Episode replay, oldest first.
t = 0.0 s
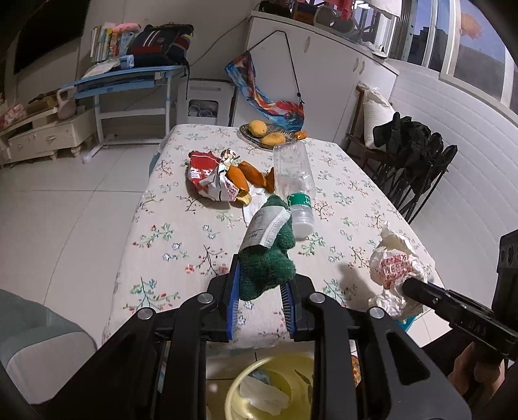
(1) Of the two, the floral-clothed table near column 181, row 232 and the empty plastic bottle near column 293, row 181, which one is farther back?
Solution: the empty plastic bottle
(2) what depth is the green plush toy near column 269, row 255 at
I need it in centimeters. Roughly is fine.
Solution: about 10cm
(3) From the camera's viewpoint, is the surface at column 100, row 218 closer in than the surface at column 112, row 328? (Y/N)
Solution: N
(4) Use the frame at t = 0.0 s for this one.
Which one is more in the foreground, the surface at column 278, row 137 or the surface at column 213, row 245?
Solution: the surface at column 213, row 245
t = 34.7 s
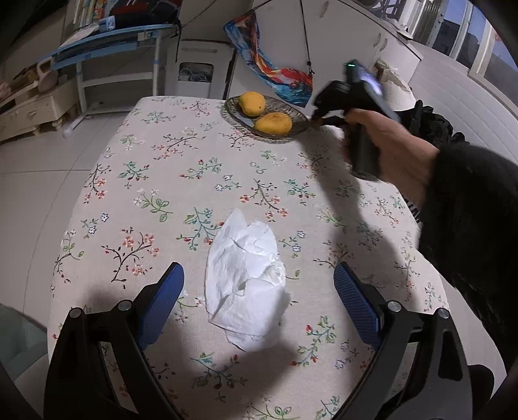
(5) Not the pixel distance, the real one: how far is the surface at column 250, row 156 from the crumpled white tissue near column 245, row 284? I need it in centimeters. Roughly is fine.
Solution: about 17cm
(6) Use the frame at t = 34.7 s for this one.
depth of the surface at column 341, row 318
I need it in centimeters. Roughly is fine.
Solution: about 15cm
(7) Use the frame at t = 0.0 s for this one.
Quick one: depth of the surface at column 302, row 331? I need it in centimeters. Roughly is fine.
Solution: about 6cm
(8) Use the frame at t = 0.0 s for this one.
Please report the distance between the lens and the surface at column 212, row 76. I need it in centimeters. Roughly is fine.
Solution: about 115cm
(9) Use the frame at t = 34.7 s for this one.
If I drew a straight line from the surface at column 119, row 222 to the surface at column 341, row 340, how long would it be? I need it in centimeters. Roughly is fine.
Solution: about 22cm
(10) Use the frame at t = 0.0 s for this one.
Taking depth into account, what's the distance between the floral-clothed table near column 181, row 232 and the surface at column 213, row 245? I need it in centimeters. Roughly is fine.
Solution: about 4cm
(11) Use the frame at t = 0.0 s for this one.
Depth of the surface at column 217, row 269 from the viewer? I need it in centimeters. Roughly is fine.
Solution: about 20cm
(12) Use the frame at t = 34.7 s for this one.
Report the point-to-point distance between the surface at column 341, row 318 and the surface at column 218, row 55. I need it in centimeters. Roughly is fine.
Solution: about 115cm
